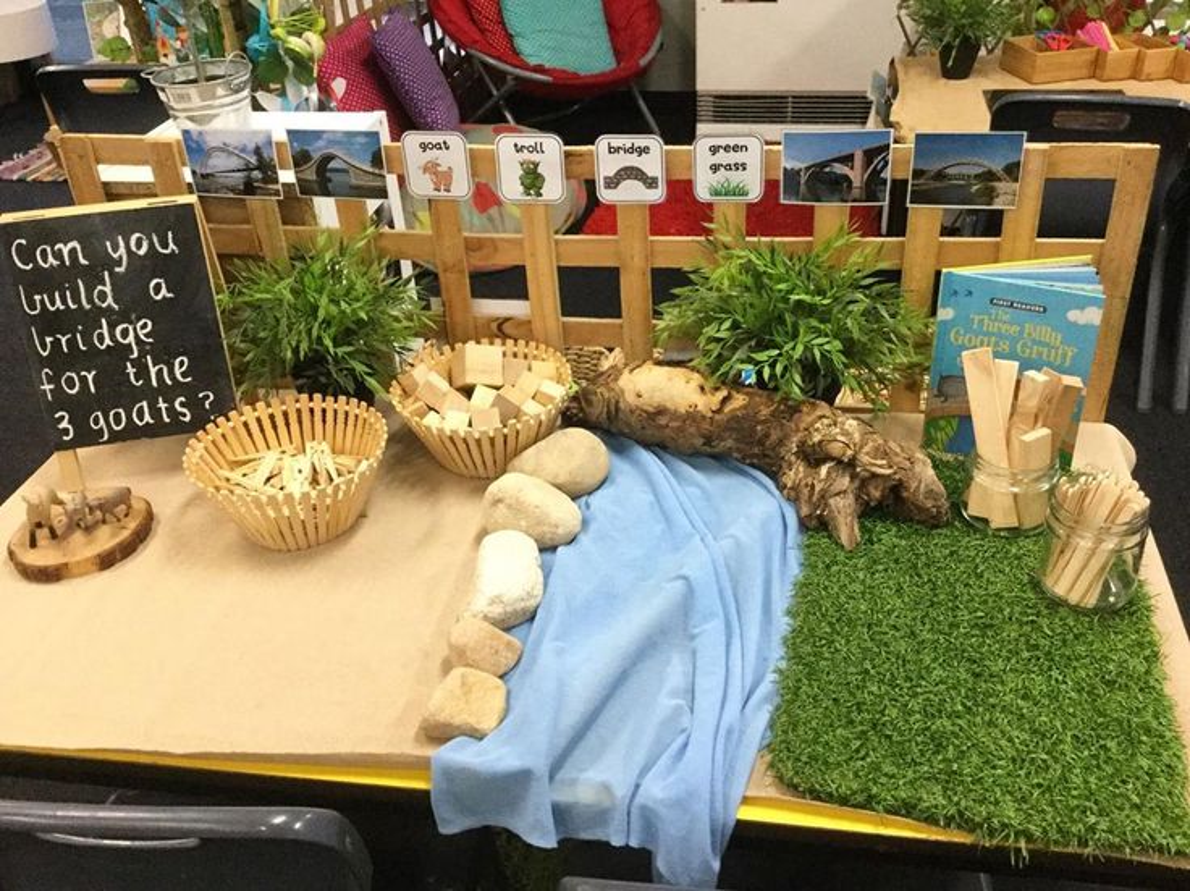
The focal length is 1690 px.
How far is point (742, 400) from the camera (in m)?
1.744
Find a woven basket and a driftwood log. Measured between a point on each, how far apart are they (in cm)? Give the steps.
Woven basket: at (295, 432), depth ≈ 180.6 cm
Driftwood log: at (768, 442), depth ≈ 174.8 cm
Offset across the image ≈ 50.1 cm
Depth offset = 180.6 − 174.8 = 5.8 cm
Total distance = √(offset across the image² + depth offset²) = √(50.1² + 5.8²) = 50.4 cm
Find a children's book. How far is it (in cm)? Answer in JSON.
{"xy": [1011, 332], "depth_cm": 169.9}
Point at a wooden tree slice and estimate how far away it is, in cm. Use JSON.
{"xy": [80, 547], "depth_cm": 171.4}
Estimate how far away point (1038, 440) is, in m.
1.644
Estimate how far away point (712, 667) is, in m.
1.543
